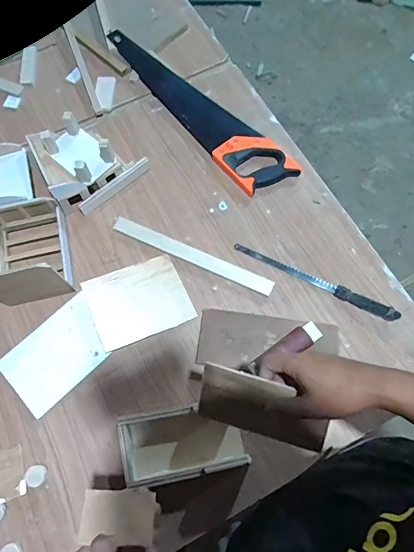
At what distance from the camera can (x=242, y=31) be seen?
6.065ft

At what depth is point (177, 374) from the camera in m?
0.657

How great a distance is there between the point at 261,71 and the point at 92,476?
1.753 meters

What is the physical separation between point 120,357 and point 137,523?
27.9 cm

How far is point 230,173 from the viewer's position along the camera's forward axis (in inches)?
30.16

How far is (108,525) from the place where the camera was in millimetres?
411

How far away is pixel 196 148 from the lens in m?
0.804

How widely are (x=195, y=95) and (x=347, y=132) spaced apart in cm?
110.4

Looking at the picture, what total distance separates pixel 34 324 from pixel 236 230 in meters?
0.403

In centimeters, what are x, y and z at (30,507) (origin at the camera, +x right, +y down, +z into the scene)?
(-26.3, 34.5, 58.5)

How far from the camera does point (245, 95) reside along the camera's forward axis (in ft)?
2.790

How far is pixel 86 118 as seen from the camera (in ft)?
2.740

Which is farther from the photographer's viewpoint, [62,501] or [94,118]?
[94,118]

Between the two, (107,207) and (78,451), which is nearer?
(78,451)

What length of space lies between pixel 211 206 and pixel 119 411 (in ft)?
1.332

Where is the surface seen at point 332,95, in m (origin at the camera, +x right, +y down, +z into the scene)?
(0.563, -0.808, 1.757)

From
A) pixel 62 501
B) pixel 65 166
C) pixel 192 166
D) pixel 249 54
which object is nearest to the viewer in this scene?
pixel 62 501

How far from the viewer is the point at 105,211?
2.502 feet

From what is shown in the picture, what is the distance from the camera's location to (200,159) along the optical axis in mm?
795

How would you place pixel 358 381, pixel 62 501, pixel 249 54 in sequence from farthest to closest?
pixel 249 54
pixel 62 501
pixel 358 381

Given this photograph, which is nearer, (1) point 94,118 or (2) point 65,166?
(2) point 65,166

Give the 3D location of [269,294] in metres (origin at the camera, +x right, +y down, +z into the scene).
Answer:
(0.110, 0.032, 0.692)

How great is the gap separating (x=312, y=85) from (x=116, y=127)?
128.5cm
